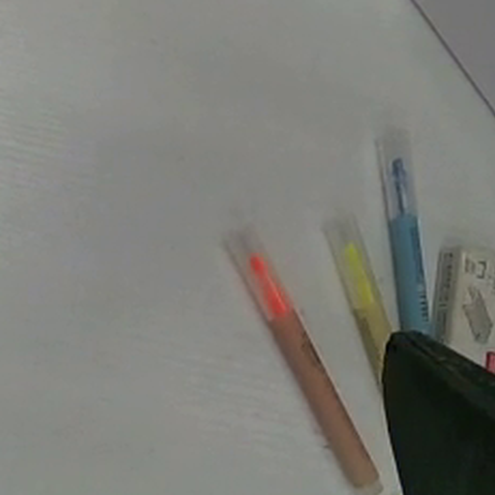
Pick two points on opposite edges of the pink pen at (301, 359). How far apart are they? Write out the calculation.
True size ≈ 11.7 cm
Opposite edges: (236, 232), (371, 493)
Apparent size = √((371 − 236)² + (493 − 232)²) = 294 px
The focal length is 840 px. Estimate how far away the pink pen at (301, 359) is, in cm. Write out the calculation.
Distance = focal length × true size / apparent size = 840 × 11.7 / 294 = 33.4 cm
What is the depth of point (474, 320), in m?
0.34
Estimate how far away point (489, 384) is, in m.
0.11
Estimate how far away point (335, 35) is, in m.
0.36
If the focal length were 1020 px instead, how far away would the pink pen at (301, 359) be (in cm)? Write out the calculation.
Distance = focal length × true size / apparent size = 1020 × 11.7 / 294 = 40.6 cm
